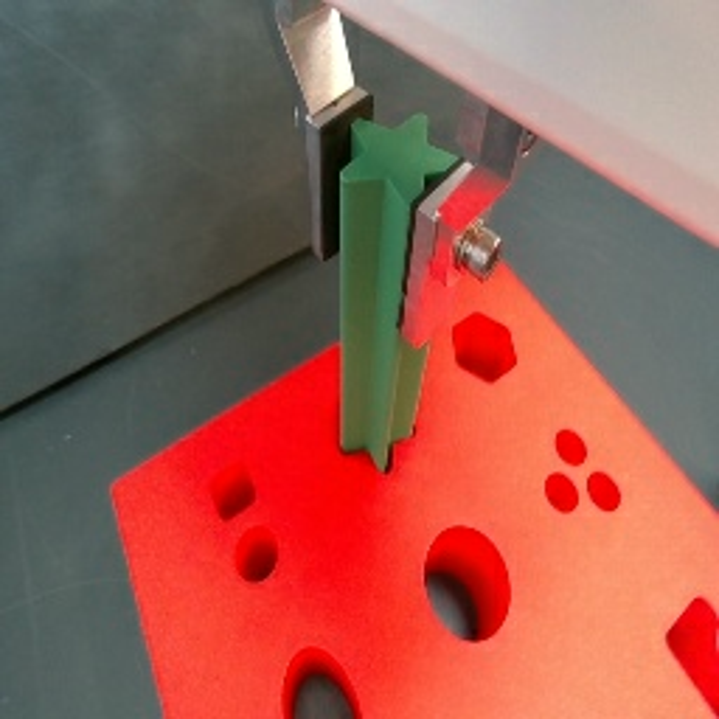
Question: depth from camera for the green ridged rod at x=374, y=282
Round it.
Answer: 14 cm

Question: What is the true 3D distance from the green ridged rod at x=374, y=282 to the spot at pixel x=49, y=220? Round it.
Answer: 22 cm

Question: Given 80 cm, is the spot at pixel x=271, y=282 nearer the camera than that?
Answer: yes

